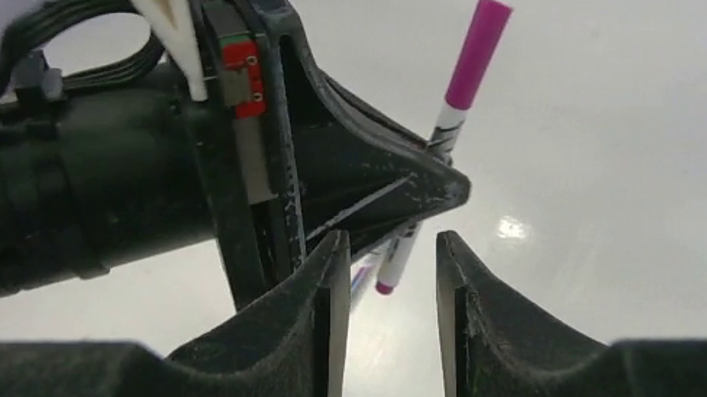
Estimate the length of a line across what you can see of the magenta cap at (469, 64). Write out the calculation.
Real size: about 4.0 cm
Opposite edges: (452, 105), (497, 1)
Apparent size = sqrt((497 - 452)^2 + (105 - 1)^2) = 113 px
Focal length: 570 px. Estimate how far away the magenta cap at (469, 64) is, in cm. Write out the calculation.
Depth = focal length * real size / apparent size = 570 * 4.0 / 113 = 20.2 cm
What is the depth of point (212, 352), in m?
0.07
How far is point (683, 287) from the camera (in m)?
0.34
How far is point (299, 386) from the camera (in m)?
0.07
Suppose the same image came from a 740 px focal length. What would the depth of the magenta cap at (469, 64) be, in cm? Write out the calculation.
Depth = focal length * real size / apparent size = 740 * 4.0 / 113 = 26.2 cm
